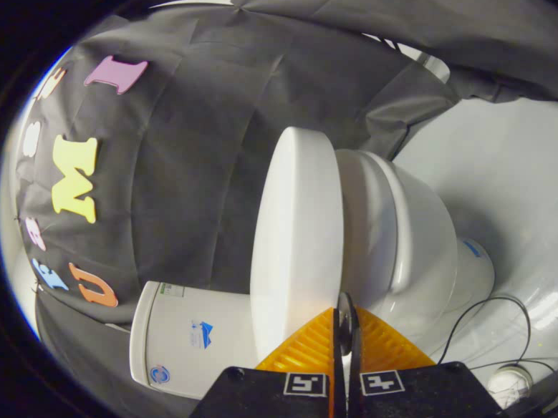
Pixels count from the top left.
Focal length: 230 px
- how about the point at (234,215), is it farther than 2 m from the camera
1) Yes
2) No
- 2)
